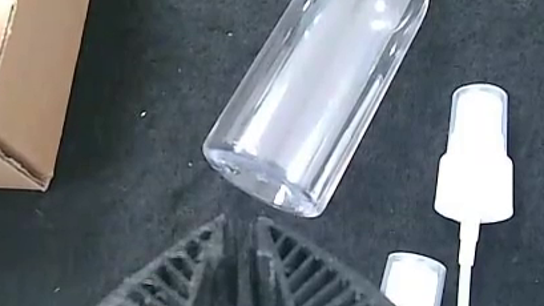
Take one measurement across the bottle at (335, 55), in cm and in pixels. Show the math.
True size ≈ 4.2 cm
Edges: (277, 24), (388, 84)
Size in the image = √((388 − 277)² + (84 − 24)²) = 126 px
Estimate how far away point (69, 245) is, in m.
0.203
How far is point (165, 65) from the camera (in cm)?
22.6
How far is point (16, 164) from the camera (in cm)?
19.4
